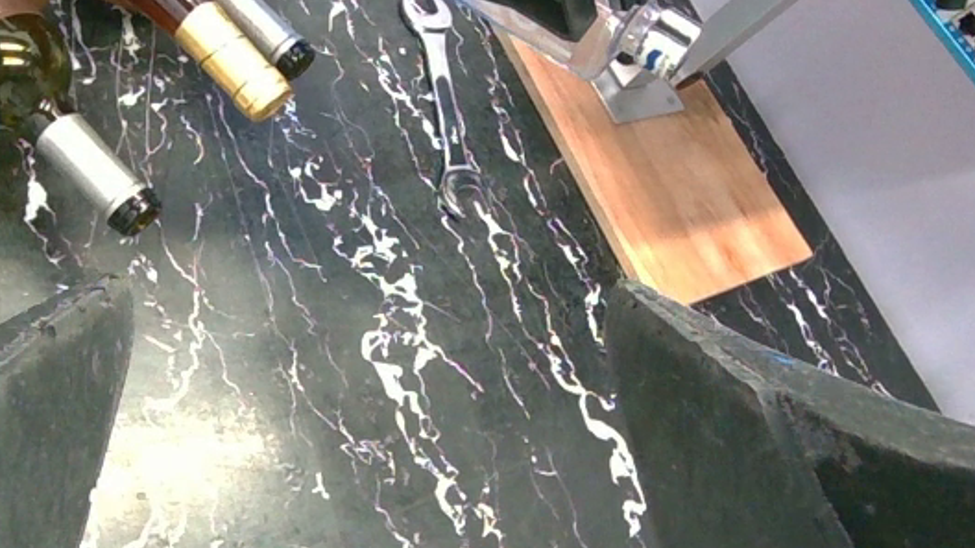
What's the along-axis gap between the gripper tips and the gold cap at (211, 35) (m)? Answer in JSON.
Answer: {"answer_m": 0.247}
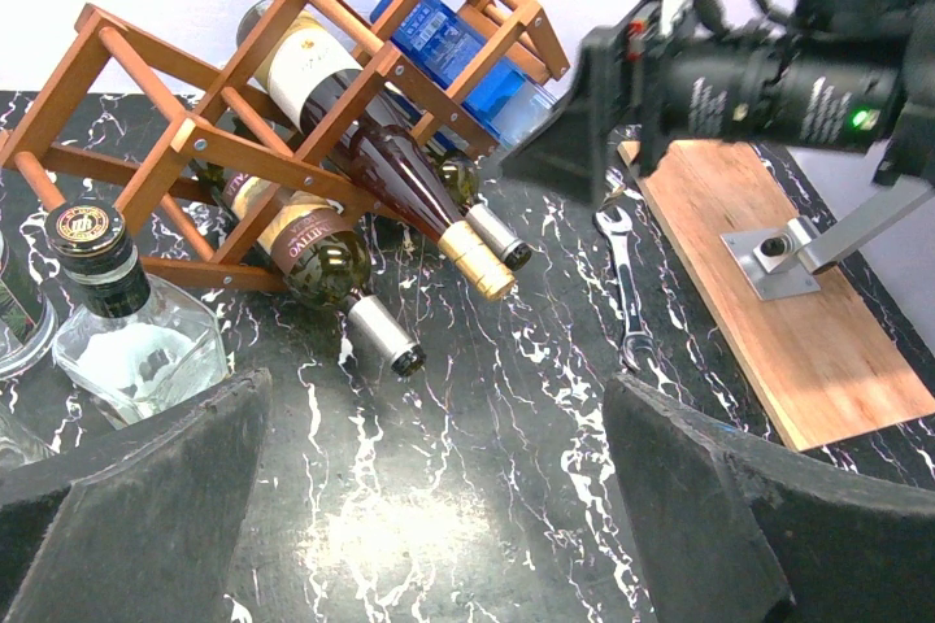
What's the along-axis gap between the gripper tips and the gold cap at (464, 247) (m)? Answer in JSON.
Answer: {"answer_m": 0.234}
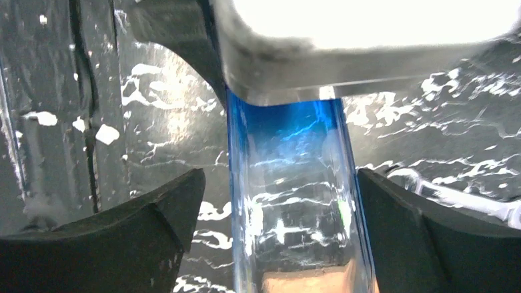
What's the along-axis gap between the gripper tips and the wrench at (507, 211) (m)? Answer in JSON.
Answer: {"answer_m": 0.077}
